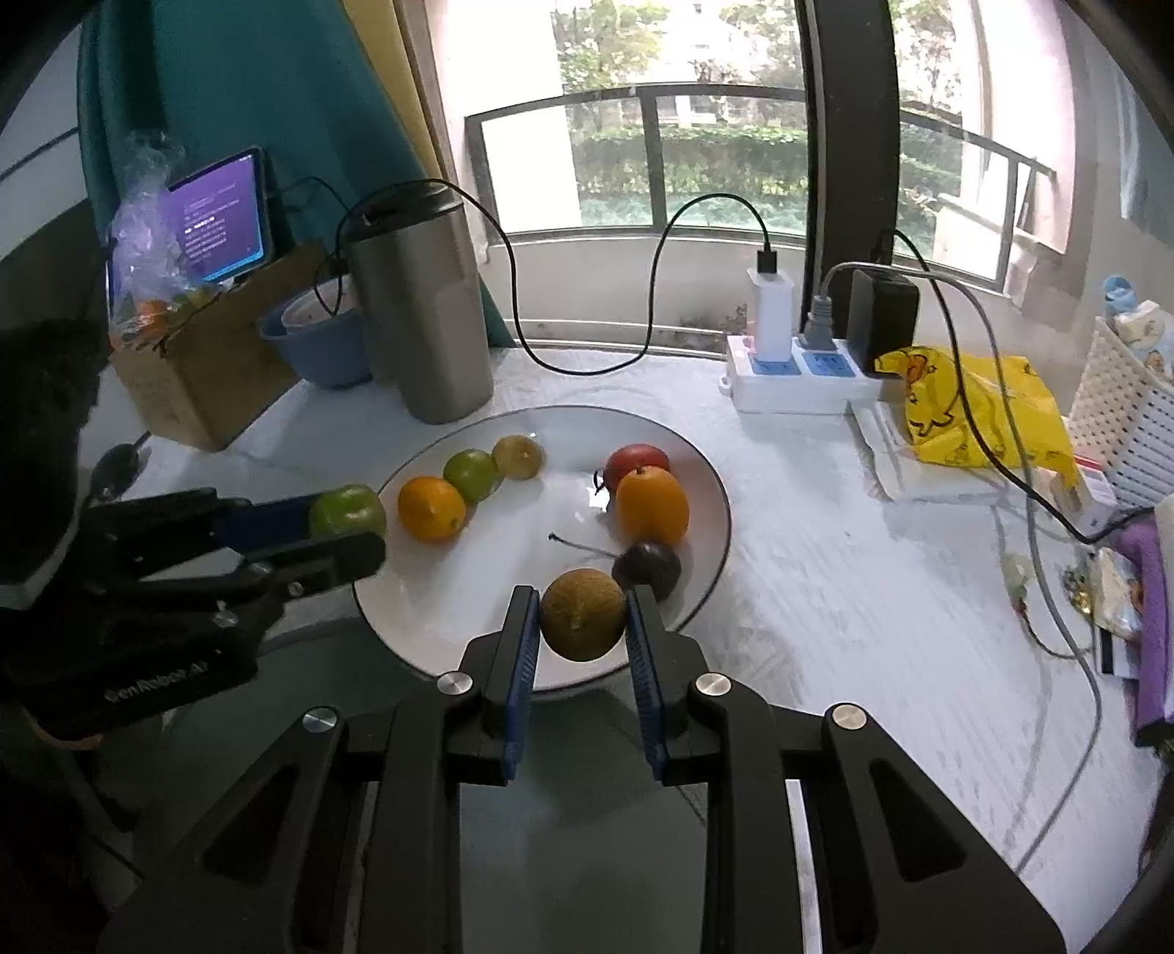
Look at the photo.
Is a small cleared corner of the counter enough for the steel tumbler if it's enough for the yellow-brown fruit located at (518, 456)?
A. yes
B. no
B. no
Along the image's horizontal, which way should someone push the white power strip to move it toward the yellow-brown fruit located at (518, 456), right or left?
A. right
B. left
B. left
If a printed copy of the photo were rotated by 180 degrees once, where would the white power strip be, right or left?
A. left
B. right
A. left
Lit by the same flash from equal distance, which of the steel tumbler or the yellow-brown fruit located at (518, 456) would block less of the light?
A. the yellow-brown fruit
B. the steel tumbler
A. the yellow-brown fruit
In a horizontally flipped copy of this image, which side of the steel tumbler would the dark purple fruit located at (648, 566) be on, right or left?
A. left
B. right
A. left
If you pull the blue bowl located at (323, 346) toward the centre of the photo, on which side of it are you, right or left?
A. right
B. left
A. right
